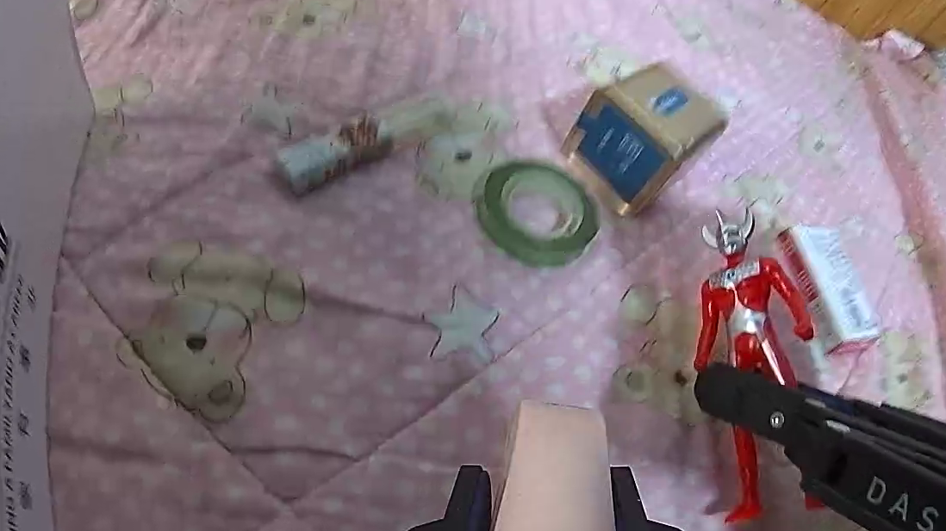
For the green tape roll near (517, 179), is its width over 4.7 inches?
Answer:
no
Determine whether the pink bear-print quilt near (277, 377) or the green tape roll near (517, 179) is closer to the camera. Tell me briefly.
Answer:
That's the pink bear-print quilt.
